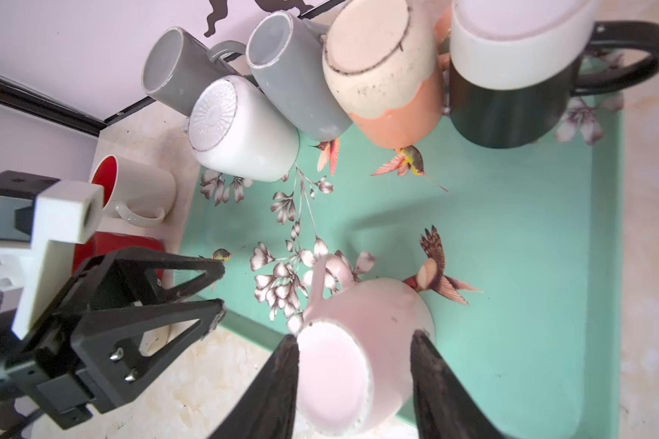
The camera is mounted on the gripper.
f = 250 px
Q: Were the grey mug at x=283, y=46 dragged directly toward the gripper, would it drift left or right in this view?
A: Right
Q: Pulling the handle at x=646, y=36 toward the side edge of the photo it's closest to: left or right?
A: Right
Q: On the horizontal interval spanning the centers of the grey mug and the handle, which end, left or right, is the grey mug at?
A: Left
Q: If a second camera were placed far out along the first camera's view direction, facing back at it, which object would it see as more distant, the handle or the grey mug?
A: The handle
